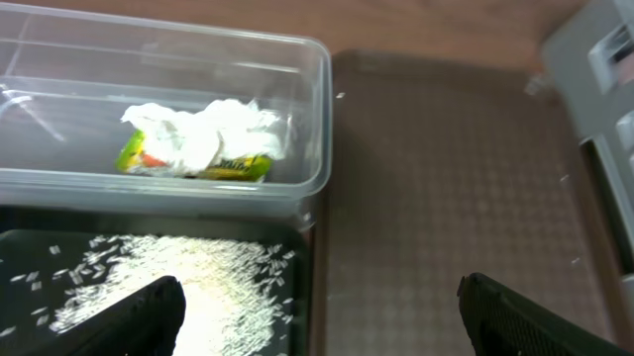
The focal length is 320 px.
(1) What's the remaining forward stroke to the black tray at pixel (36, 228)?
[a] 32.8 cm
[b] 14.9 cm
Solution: [b]
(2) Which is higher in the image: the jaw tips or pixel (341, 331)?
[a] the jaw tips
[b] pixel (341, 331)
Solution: [a]
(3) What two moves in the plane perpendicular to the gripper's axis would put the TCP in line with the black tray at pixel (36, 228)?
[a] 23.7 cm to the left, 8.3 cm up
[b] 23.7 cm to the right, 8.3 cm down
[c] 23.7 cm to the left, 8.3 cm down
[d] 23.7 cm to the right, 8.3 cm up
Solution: [c]
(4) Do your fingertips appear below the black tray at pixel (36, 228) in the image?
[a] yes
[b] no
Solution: [a]
